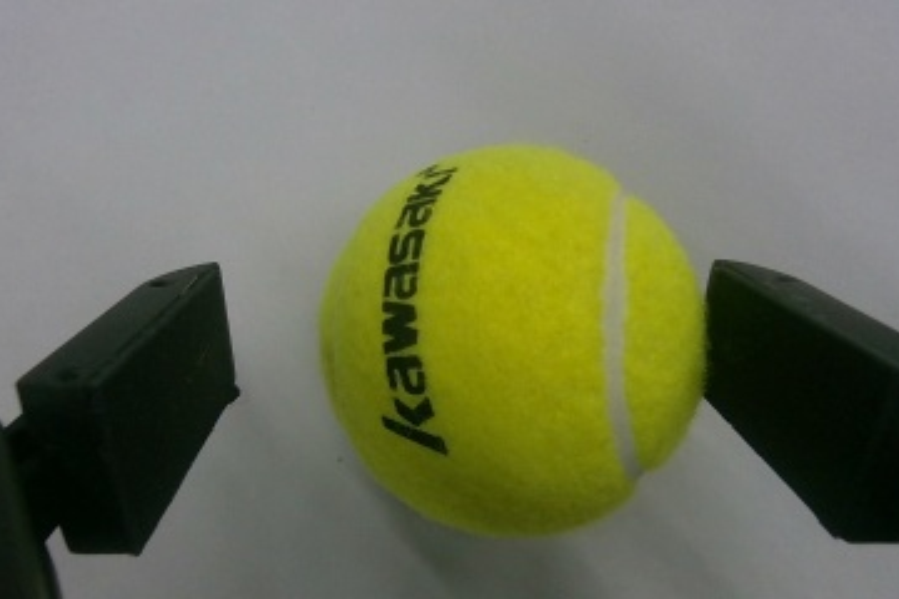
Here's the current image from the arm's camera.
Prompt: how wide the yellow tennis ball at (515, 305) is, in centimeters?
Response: That'd be about 5.3 centimeters.

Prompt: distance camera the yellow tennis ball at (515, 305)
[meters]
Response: Around 0.069 meters.

